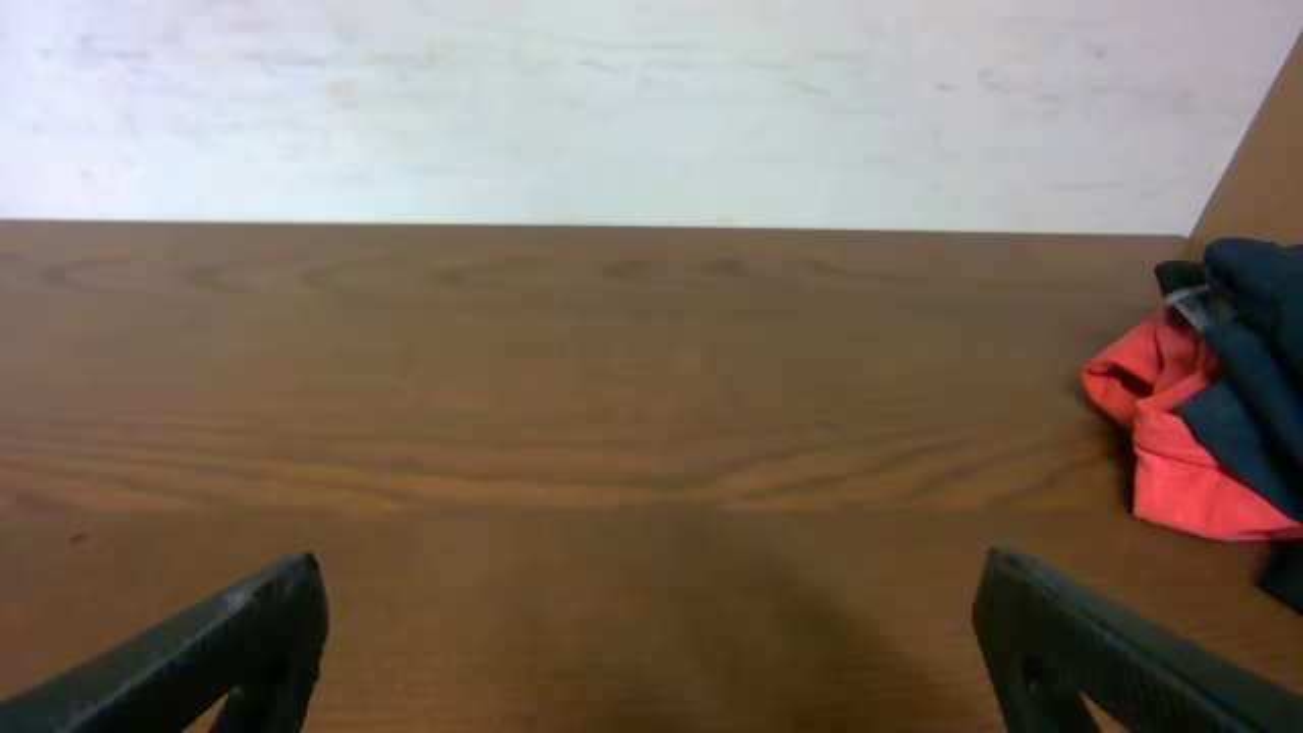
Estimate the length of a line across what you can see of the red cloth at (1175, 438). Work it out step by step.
True span ≈ 11.8 cm
Edge pixels: (1122, 339), (1228, 538)
Apparent span = √((1228 − 1122)² + (538 − 339)²) = 225 px
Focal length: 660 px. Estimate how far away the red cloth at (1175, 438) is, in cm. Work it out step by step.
Distance = focal length × true span / apparent span = 660 × 11.8 / 225 = 34.6 cm
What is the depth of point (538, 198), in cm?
59.8
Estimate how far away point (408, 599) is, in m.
0.28
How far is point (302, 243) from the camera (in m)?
0.57
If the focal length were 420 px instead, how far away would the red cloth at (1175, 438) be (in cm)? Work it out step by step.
Distance = focal length × true span / apparent span = 420 × 11.8 / 225 = 22.0 cm
